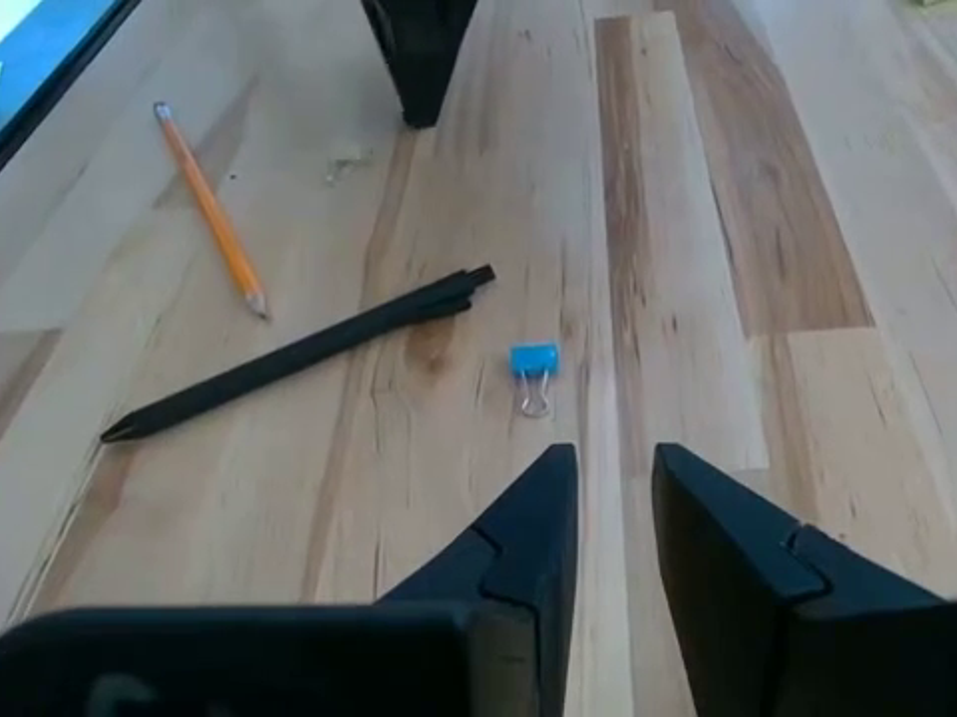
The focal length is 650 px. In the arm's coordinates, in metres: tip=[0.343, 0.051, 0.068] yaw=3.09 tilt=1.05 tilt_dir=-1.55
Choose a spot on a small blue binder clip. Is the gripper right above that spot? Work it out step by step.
Small blue binder clip: pixel (533, 357)
Where the gripper would land: (638, 621)
Gap right in the image ≈ -0.028 m
Gap up in the image ≈ 0.086 m
Image right, in the arm's axes = (cos(yaw), sin(yaw)) = (cos(3.09), sin(3.09)) = (-0.999, 0.052)
Image up, in the arm's axes = (-sin(yaw), cos(yaw)) = (-0.052, -0.999)
Move = gap right × image right + gap up × image up = -0.028 × (-0.999, 0.052) + 0.086 × (-0.052, -0.999) = (0.024, -0.087) m
Target = tip + move = (0.343, 0.051) + (0.024, -0.087) = (0.367, -0.036) m
Distance to move = √(0.024² + (-0.087)²) = 0.090 m
Lined up (within 0.02 m)? 0.090 ≥ 0.02, so no
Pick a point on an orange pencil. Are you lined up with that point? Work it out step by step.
Orange pencil: pixel (218, 220)
Where the gripper would land: (638, 621)
Gap right in the image ≈ -0.171 m
Gap up in the image ≈ 0.174 m
Image right, in the arm's axes = (cos(yaw), sin(yaw)) = (cos(3.09), sin(3.09)) = (-0.999, 0.052)
Image up, in the arm's axes = (-sin(yaw), cos(yaw)) = (-0.052, -0.999)
Move = gap right × image right + gap up × image up = -0.171 × (-0.999, 0.052) + 0.174 × (-0.052, -0.999) = (0.162, -0.183) m
Target = tip + move = (0.343, 0.051) + (0.162, -0.183) = (0.505, -0.132) m
Distance to move = √(0.162² + (-0.183)²) = 0.244 m
Lined up (within 0.02 m)? 0.244 ≥ 0.02, so no
